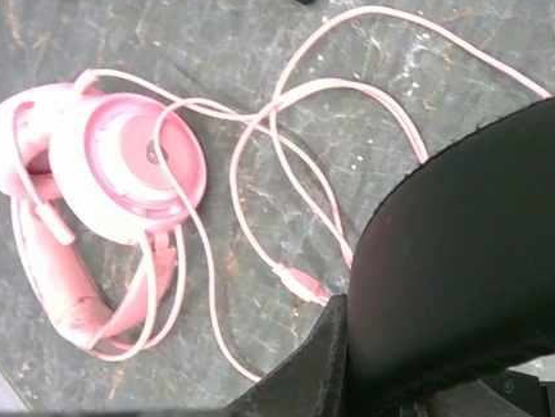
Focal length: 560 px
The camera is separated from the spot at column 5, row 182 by 43.9 cm.
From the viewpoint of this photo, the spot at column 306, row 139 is 40.0 cm away.
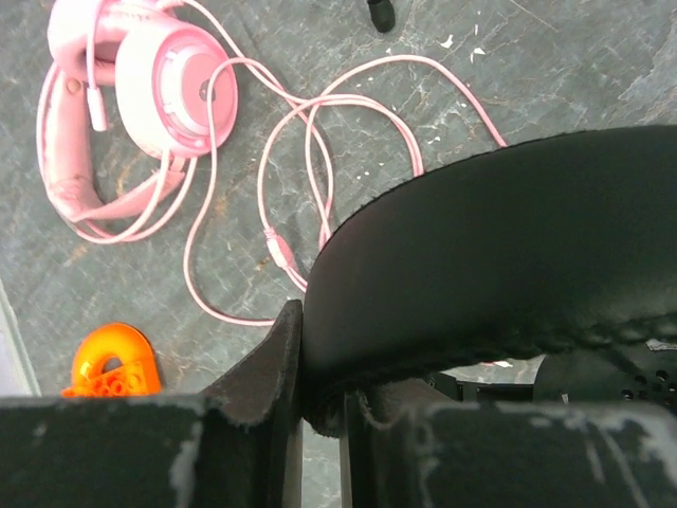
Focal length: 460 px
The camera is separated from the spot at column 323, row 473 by 37.1 cm.
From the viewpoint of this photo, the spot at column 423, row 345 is 6.8 cm away.
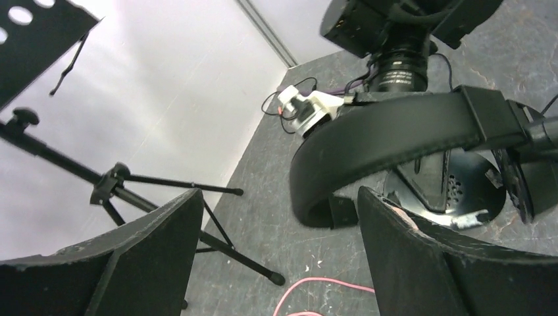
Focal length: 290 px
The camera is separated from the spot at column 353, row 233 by 46.1 cm.
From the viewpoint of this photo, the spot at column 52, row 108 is 54.8 cm away.
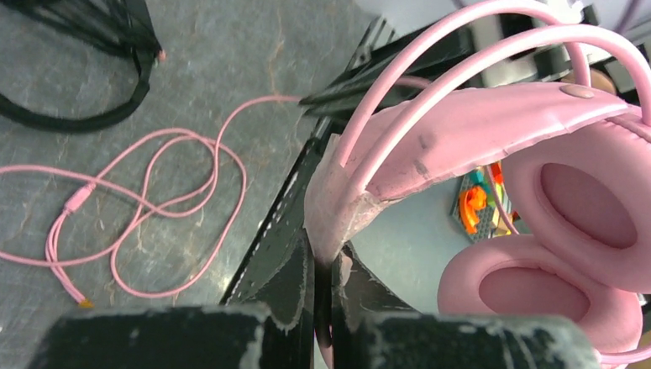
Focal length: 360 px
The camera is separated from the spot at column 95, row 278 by 34.9 cm.
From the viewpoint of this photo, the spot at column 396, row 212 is 66.3 cm away.
